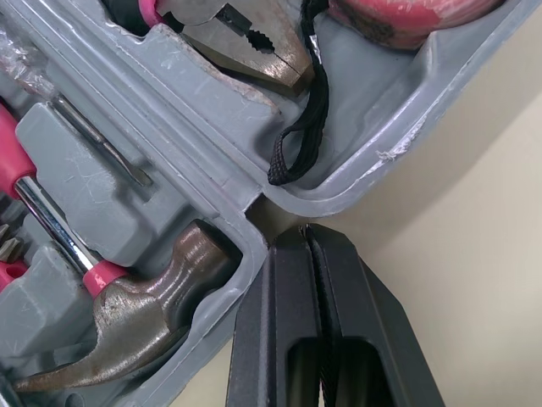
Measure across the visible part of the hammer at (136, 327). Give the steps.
True size ~ 2.8 cm
Endpoints: (99, 292), (167, 356)
Size in pixels = sqrt((167 - 99)**2 + (356 - 292)**2) = 93 px
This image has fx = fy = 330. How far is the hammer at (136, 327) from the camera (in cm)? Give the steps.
Distance = focal length * true size / size in pixels = 330 * 2.8 / 93 = 9.9 cm
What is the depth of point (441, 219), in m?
0.10
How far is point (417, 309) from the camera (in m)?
0.10
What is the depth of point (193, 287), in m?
0.09
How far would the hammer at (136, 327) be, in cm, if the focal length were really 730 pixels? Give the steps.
Distance = focal length * true size / size in pixels = 730 * 2.8 / 93 = 22.0 cm
